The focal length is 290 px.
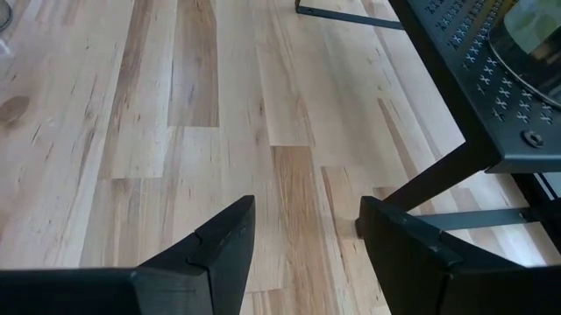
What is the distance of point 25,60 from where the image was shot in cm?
24.0

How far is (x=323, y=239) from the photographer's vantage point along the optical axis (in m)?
0.224

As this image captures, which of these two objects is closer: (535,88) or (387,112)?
(535,88)

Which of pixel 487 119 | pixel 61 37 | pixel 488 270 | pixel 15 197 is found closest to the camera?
pixel 488 270

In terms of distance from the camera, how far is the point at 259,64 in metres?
0.311

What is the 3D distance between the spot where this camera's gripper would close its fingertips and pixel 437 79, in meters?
0.100

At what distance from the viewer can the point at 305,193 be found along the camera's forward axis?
24.1 centimetres

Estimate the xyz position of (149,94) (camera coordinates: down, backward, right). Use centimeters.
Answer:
(-5.8, -25.4, -12.2)

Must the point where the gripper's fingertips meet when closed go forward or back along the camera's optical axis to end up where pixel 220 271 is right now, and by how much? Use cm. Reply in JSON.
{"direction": "back", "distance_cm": 4.6}

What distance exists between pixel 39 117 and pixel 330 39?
0.318 metres

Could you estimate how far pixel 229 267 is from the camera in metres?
0.069

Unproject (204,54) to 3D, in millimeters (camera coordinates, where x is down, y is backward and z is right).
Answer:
(-111, -298, -84)

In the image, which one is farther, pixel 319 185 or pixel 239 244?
pixel 319 185

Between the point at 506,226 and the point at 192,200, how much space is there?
0.982 feet

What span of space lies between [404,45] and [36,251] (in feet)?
1.509

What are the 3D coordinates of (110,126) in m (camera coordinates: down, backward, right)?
(-0.026, -0.228, -0.142)

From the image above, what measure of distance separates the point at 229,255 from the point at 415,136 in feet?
0.964

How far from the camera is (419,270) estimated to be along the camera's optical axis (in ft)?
0.223

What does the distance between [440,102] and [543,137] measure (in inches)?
9.79

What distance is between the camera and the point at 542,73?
0.461 ft

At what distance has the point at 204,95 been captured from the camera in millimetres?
269

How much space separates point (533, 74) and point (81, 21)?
14.56 inches

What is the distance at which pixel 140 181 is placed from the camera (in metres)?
0.212

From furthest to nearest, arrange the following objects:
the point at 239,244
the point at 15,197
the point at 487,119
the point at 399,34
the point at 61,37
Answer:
1. the point at 399,34
2. the point at 61,37
3. the point at 15,197
4. the point at 487,119
5. the point at 239,244

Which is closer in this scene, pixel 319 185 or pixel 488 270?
pixel 488 270

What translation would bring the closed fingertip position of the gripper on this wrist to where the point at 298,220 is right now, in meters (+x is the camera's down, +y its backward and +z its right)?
(0.032, -0.117, 0.001)

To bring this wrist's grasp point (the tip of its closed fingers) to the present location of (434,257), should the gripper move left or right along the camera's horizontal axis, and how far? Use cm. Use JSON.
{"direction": "right", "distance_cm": 2.3}
